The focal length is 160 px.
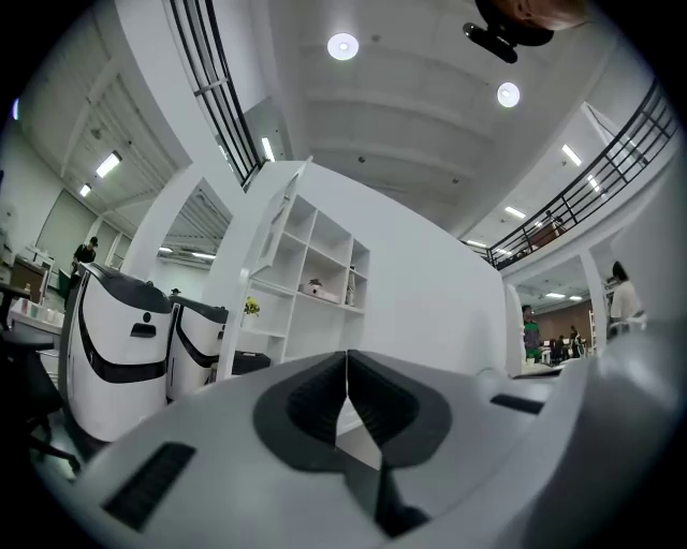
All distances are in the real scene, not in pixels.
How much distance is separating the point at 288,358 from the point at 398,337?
0.992 metres

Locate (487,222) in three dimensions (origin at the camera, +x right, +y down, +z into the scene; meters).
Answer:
(5.506, -2.052, 4.827)

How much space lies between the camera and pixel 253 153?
2.161 m

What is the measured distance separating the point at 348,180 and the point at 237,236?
68.81 inches

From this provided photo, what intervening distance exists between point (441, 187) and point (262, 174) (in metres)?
5.430

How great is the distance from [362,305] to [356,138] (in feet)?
15.404

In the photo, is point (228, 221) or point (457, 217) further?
point (457, 217)

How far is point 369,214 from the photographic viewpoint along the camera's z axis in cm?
198.4

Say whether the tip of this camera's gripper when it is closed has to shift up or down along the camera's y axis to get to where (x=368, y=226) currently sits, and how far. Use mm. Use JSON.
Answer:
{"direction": "up", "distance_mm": 651}

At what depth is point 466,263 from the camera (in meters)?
1.852

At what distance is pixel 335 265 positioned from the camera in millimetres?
1259

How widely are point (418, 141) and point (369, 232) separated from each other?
13.046ft

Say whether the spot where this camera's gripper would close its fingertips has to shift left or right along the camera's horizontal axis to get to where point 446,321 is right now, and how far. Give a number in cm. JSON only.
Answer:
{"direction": "right", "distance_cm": 108.7}

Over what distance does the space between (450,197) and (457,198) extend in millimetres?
307

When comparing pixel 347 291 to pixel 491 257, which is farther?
pixel 491 257

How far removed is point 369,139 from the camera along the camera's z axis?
3.699m

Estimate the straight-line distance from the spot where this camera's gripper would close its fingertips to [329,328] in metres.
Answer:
1.456

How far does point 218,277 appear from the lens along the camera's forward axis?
5.301 ft

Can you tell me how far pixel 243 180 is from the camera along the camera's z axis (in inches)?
85.53

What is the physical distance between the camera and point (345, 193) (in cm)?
211.2

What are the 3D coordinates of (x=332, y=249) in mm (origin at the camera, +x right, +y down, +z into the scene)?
(-106, -247, 1480)

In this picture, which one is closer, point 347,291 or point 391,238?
point 347,291

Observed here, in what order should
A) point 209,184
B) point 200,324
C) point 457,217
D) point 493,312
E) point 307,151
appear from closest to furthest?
1. point 200,324
2. point 209,184
3. point 493,312
4. point 307,151
5. point 457,217

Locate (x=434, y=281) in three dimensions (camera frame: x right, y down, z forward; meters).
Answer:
(1.024, 0.062, 1.697)

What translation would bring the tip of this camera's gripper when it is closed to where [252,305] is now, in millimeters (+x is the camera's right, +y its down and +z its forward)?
(-473, 96, 651)

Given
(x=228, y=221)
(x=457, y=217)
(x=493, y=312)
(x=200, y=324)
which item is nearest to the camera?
(x=200, y=324)

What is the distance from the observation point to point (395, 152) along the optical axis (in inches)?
155.10
